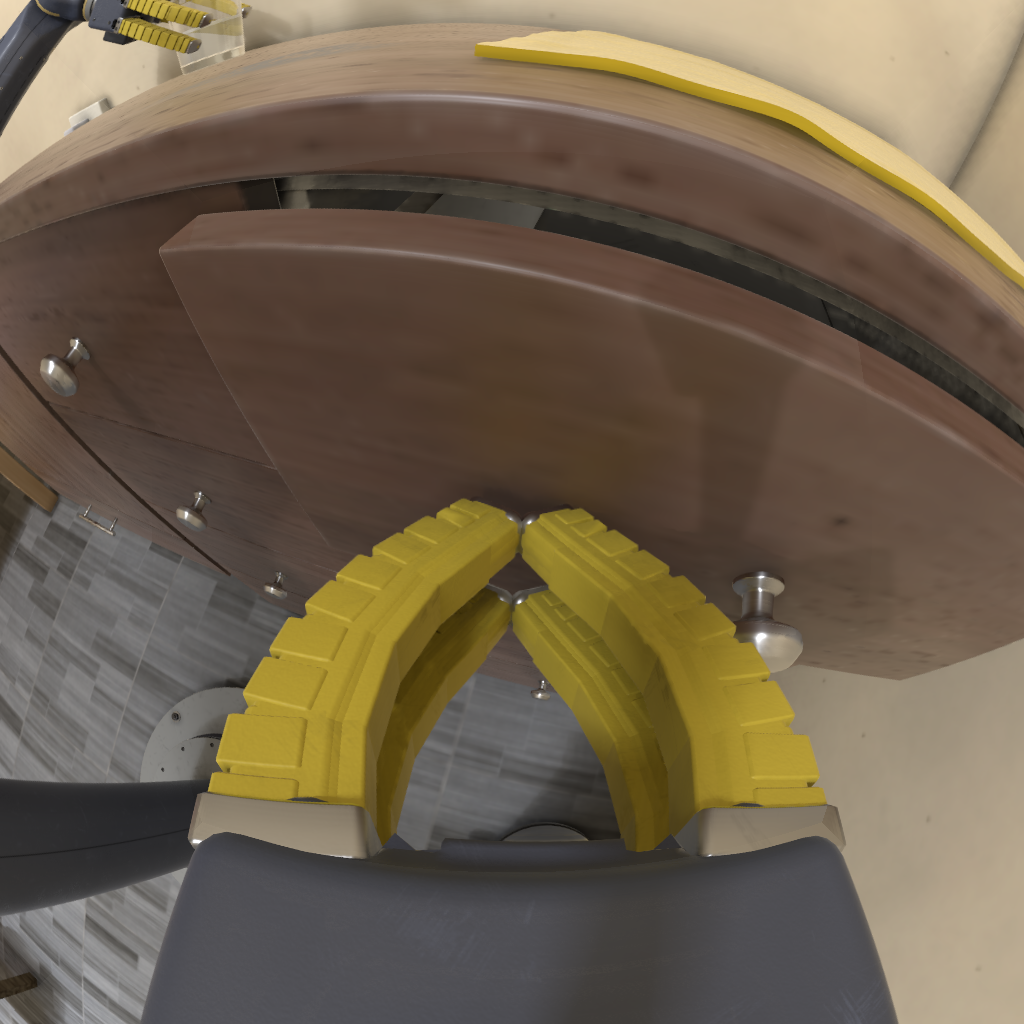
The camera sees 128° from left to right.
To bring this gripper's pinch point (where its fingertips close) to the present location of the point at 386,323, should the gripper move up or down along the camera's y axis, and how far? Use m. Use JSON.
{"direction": "up", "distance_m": 0.058}

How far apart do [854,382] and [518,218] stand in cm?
29.2

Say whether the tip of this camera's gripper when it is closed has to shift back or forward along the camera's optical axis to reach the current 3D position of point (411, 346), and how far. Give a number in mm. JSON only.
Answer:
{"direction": "back", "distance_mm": 51}

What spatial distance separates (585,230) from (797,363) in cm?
37.4

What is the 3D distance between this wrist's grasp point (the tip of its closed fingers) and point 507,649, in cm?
43.9

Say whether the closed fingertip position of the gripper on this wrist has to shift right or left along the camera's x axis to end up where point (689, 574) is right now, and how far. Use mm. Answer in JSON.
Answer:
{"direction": "right", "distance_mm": 64}

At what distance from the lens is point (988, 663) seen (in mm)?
200

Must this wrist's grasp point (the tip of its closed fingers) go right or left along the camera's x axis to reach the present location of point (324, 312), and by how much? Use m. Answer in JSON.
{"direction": "left", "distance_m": 0.043}

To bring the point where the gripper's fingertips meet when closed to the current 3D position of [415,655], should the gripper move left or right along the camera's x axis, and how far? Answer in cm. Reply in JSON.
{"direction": "left", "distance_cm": 2.2}

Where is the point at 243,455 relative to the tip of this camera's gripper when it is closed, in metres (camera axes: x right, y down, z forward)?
(-0.174, -0.054, 0.114)

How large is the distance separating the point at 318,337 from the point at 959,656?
1.106 feet

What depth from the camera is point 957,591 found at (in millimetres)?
115

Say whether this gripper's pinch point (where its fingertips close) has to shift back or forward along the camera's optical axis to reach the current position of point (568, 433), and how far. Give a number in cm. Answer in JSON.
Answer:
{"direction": "back", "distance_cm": 3.8}

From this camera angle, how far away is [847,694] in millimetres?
367

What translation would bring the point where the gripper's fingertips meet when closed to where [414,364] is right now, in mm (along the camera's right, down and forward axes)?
(-23, -51, -46)

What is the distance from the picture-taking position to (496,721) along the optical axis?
870 millimetres

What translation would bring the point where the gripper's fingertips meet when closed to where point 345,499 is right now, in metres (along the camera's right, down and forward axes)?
(-0.068, -0.022, 0.031)

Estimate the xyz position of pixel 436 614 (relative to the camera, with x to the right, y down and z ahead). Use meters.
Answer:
(-0.017, 0.023, 0.101)

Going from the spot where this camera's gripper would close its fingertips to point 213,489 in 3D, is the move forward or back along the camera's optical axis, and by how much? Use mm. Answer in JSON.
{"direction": "forward", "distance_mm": 191}

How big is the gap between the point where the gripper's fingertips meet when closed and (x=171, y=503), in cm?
48.5
